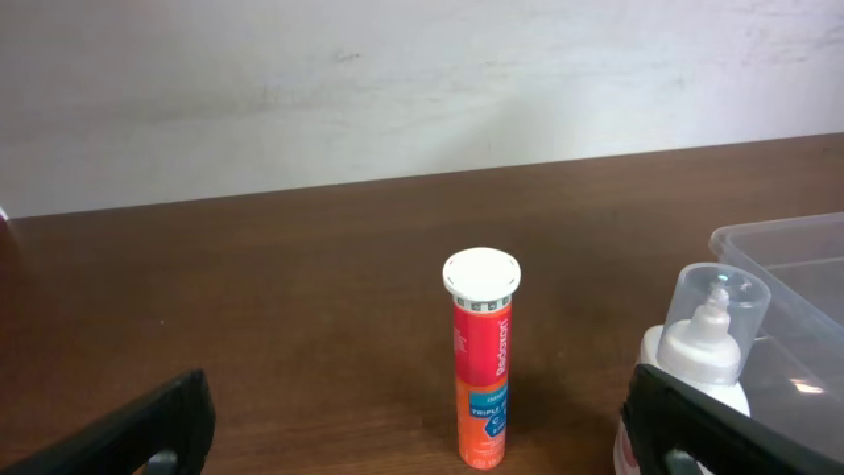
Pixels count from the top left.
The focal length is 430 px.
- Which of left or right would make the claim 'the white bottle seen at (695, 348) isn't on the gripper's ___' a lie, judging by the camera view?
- right
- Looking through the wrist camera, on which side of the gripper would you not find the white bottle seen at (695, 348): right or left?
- left
